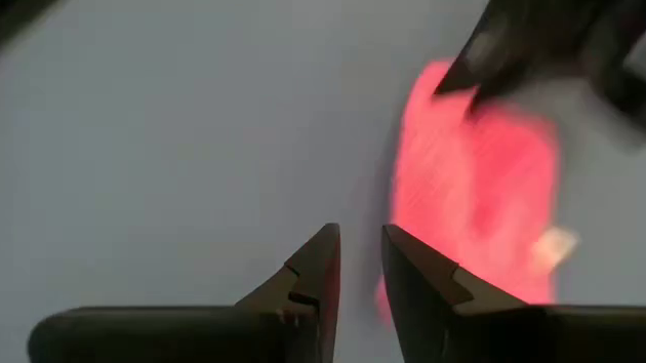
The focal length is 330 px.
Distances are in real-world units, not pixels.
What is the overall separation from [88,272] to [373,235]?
0.14 meters

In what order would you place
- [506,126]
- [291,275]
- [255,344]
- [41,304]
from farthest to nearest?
[506,126] → [41,304] → [291,275] → [255,344]

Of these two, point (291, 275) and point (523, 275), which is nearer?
point (291, 275)

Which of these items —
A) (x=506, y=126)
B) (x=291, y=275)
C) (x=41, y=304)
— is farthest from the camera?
(x=506, y=126)

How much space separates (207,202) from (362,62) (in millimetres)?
148

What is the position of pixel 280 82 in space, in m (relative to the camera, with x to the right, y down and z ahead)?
(-0.028, -0.066, 0.222)

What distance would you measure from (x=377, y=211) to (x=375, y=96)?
0.09 metres

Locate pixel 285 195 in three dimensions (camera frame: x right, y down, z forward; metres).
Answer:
(-0.021, 0.008, 0.187)

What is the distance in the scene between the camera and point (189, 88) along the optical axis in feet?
0.68

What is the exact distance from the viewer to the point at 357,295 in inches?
6.69

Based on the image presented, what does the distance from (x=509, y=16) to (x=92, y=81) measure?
0.773 feet

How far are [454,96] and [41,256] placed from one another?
232 mm

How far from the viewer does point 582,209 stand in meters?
0.22

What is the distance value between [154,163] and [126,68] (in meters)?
0.07

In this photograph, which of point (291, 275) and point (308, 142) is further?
point (308, 142)

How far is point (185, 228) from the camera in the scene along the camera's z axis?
170mm

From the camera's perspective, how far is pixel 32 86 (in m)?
0.19

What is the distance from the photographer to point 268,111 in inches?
8.26

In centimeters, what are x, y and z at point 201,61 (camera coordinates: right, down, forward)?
(-8.0, -8.0, 21.9)

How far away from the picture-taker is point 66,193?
168mm

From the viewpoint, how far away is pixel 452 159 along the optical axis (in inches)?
7.51

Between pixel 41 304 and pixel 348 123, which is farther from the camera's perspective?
pixel 348 123

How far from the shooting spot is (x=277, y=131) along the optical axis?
0.20 m
